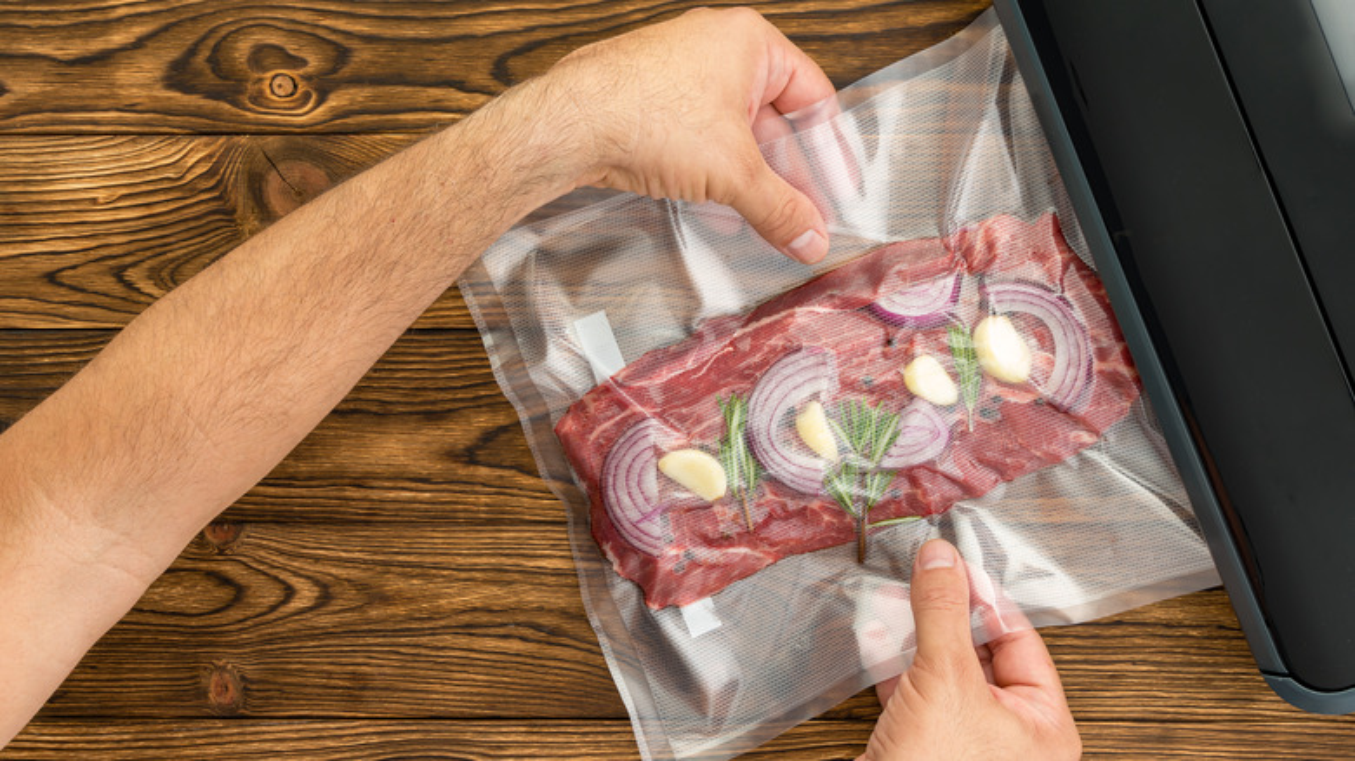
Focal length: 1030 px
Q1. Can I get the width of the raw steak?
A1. Roughly 11 cm

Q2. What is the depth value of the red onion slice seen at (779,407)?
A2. Roughly 48 cm

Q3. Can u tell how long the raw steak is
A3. Roughly 26 cm

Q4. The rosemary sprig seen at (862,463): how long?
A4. Roughly 7 cm

